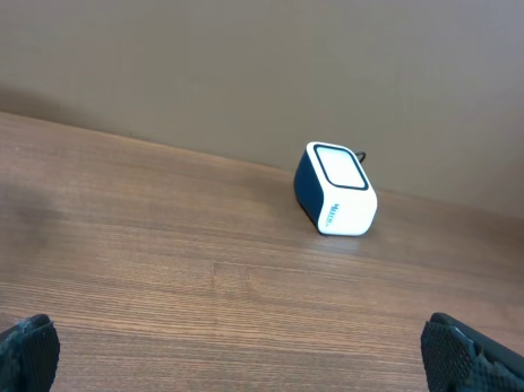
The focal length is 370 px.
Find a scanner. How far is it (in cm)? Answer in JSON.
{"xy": [336, 189], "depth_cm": 48.2}
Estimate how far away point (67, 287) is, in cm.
30.8
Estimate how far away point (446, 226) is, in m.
0.640
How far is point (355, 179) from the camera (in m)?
0.512
